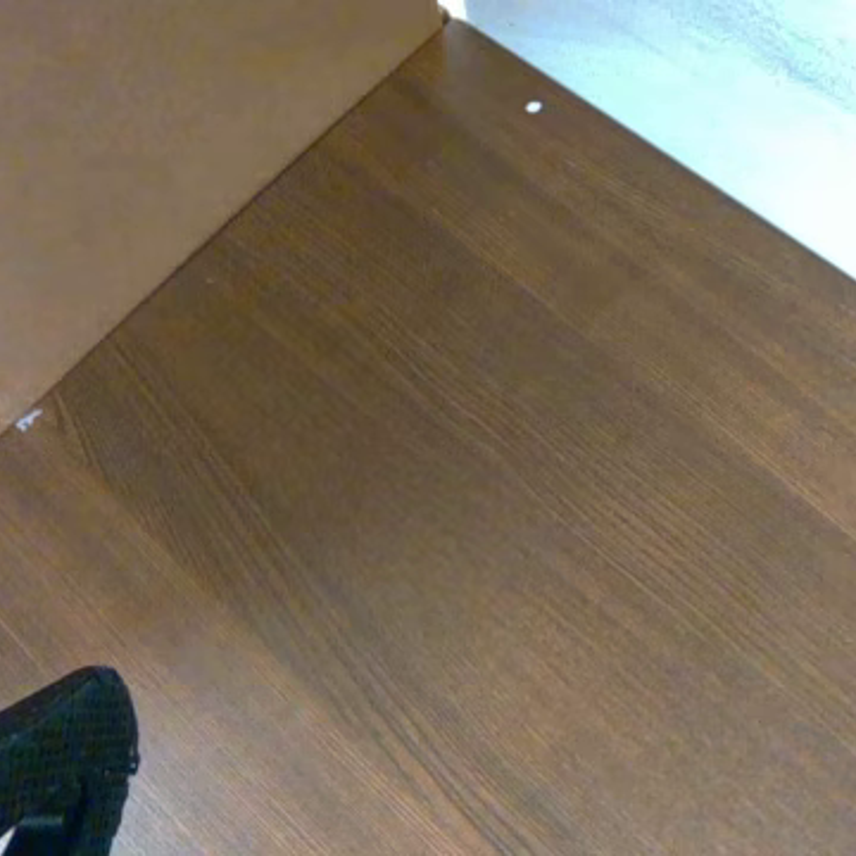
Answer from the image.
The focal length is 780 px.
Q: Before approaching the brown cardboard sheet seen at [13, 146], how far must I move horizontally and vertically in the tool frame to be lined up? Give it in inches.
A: 10.3 inches to the left and 1.2 inches up
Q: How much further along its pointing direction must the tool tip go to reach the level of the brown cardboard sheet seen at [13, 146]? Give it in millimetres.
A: about 345 millimetres
